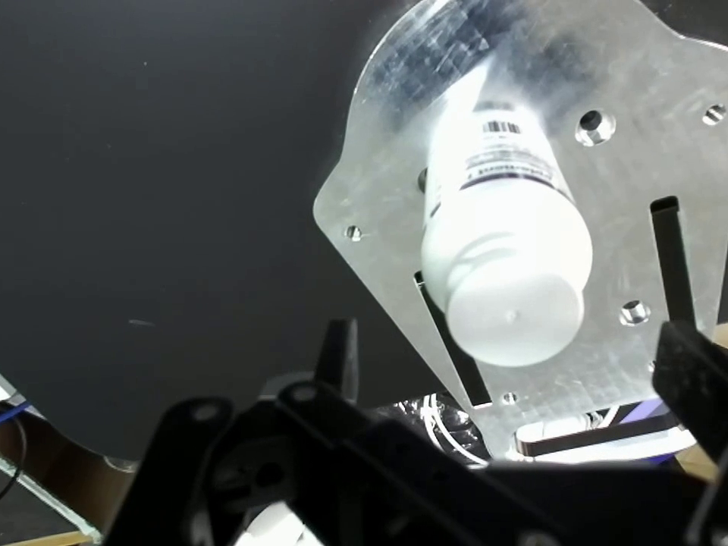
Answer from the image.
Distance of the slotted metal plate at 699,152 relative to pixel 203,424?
0.220 meters
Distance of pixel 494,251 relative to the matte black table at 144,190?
0.204 meters
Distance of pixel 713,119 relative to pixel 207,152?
0.223 meters
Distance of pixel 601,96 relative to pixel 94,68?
0.219 meters
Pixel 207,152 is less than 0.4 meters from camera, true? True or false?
True
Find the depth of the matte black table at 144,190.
0.288 meters
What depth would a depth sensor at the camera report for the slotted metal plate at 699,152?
0.223 meters
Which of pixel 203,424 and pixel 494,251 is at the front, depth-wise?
Pixel 203,424
